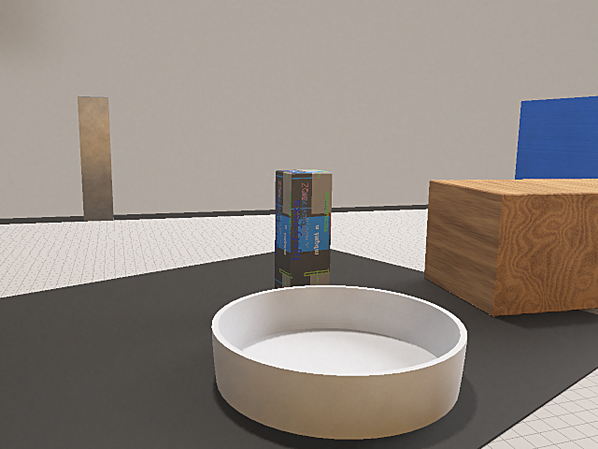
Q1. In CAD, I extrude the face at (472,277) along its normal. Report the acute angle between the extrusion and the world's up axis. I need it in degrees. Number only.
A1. 90

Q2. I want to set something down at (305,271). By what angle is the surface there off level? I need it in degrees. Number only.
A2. 90

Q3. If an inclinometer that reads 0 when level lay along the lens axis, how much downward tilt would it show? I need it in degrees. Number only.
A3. 10

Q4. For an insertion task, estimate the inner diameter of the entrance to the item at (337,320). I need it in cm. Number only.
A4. 11

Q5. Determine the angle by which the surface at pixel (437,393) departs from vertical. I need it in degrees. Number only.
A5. 4

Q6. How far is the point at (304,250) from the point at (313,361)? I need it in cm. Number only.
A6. 9

